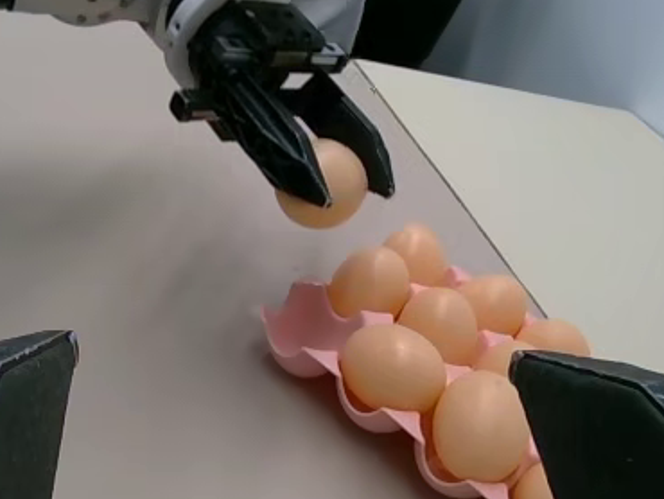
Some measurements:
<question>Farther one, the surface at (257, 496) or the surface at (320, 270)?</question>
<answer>The surface at (320, 270).</answer>
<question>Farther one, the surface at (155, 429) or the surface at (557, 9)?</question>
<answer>The surface at (557, 9).</answer>
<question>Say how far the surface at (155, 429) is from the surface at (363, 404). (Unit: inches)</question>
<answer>3.6 inches.</answer>
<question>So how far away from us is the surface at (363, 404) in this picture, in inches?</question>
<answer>12.4 inches.</answer>
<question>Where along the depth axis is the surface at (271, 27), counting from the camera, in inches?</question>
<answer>12.9 inches.</answer>
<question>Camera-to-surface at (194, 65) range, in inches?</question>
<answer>13.2 inches.</answer>
